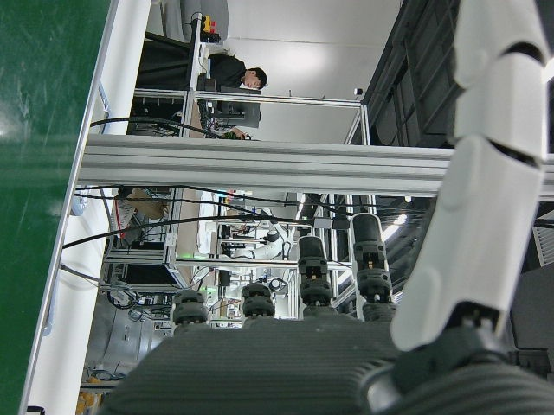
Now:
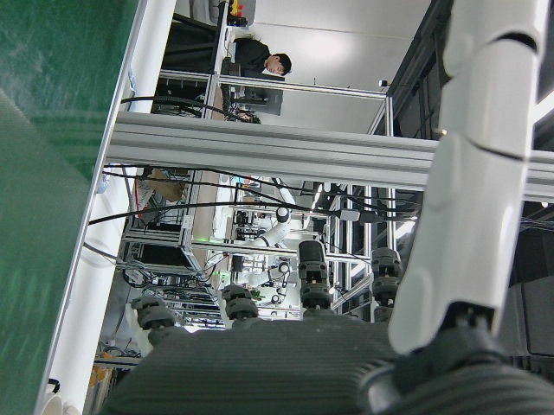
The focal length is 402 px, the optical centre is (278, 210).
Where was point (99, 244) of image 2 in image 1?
[79, 266]
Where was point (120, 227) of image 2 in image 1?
[101, 248]
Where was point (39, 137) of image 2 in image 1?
[7, 160]
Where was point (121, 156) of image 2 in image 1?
[99, 177]
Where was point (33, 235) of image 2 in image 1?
[5, 257]
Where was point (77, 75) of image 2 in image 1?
[44, 99]
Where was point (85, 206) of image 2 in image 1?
[58, 227]
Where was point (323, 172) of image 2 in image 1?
[297, 181]
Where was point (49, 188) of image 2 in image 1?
[20, 211]
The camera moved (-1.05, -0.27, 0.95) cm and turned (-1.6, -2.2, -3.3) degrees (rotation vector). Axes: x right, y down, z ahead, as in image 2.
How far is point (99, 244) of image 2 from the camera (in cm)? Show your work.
In image 1: (79, 266)
Lens distortion: small
Without the rotation = (79, 266) rotated by (1.6, 2.2, 3.3) degrees = (96, 243)
Parallax in x = 96 - 99 = -3 px, too small to triangulate
Depth ≈ 102.4 cm
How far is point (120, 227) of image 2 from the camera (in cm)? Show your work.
In image 1: (101, 248)
Lens distortion: small
Without the rotation = (101, 248) rotated by (1.6, 2.2, 3.3) degrees = (118, 227)
Parallax in x = 118 - 120 = -2 px, too small to triangulate
Depth ≈ 113.4 cm
